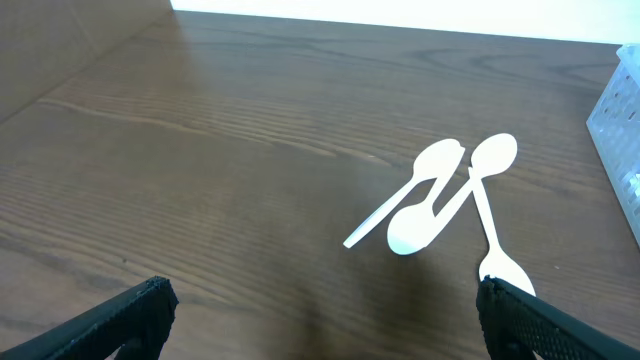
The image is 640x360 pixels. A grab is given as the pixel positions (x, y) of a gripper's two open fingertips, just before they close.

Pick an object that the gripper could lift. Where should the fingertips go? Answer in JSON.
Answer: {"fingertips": [[391, 206], [436, 257]]}

